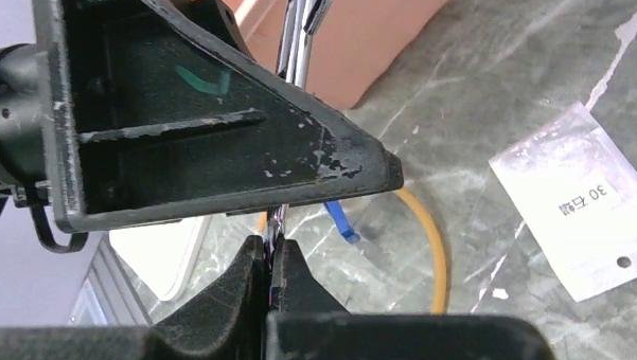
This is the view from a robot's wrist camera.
What distance is there between the white packet at x=591, y=218 and the amber tubing at x=438, y=246?
Around 8.7 centimeters.
The amber tubing at x=438, y=246 closer than 22 centimeters to the lens? Reply YES or NO.
NO.
i need the depth for the white packet at x=591, y=218
Around 24.7 centimeters.
